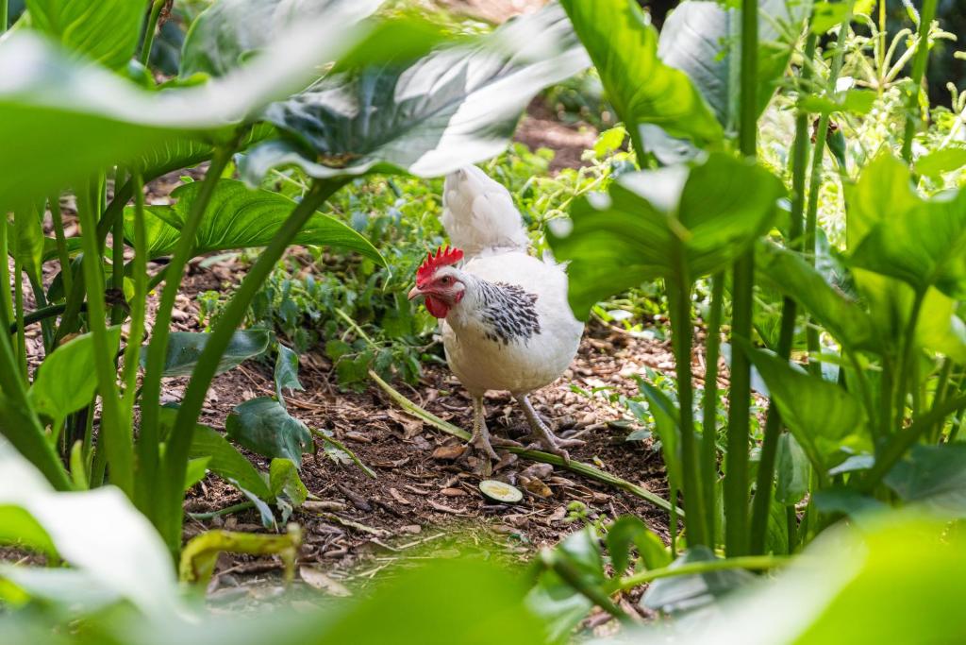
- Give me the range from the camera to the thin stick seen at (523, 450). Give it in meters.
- The camera is 2.186 m from the thin stick seen at (523, 450).
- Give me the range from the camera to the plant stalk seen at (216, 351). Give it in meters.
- The camera is 1.360 m from the plant stalk seen at (216, 351).
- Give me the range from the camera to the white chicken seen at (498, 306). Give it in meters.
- The camera is 2.150 m from the white chicken seen at (498, 306).
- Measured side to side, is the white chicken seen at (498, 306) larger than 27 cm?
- no
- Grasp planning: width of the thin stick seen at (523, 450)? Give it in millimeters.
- 13 mm, roughly.
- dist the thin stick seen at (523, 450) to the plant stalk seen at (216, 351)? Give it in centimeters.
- Around 89.4 cm.
